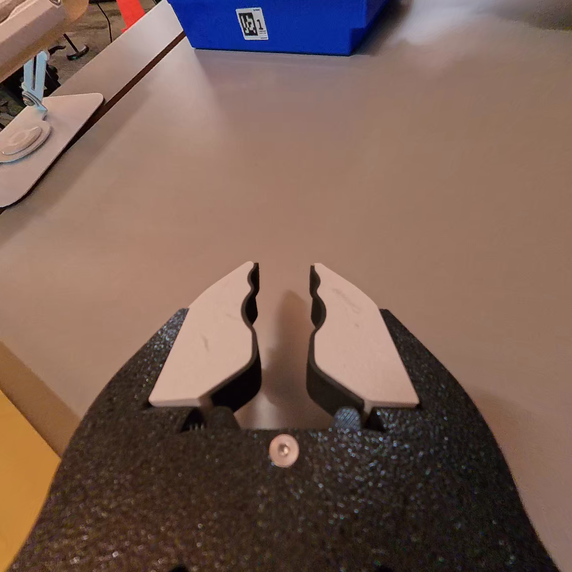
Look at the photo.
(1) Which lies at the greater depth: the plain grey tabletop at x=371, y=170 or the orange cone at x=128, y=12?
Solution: the orange cone
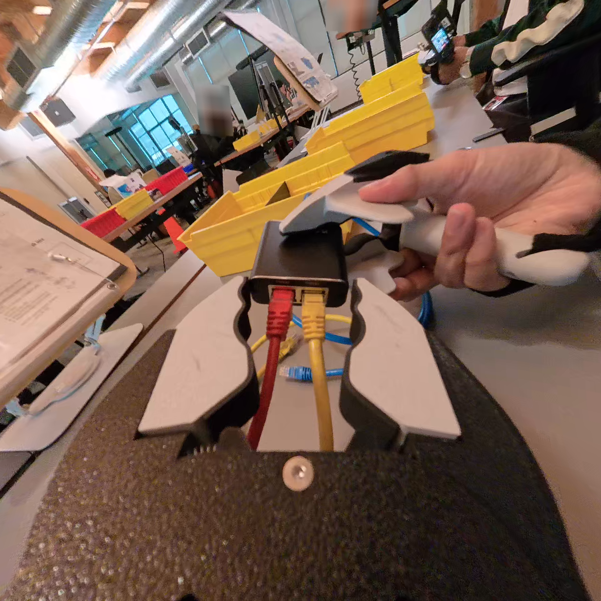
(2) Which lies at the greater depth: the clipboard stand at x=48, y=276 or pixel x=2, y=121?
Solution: pixel x=2, y=121
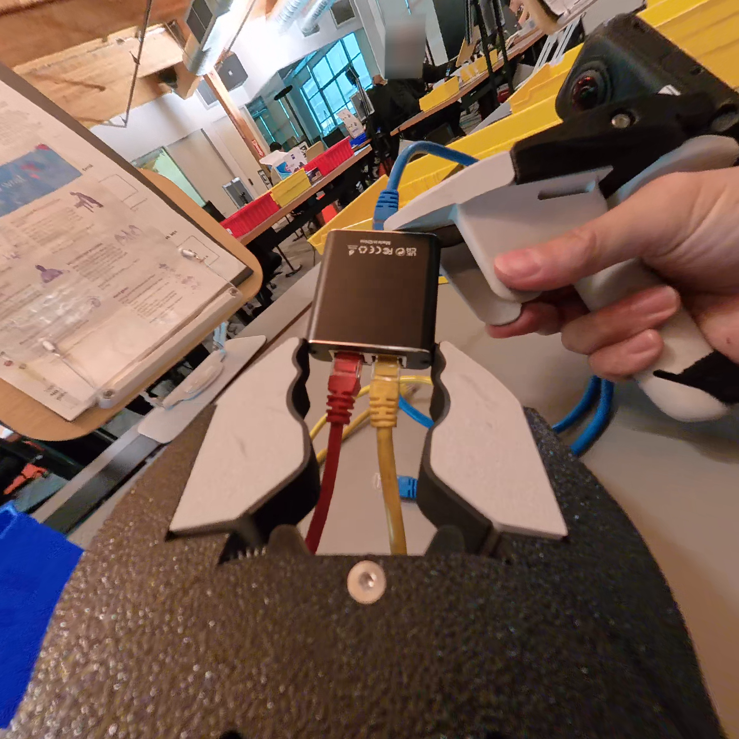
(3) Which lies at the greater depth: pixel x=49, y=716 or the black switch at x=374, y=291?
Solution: the black switch at x=374, y=291
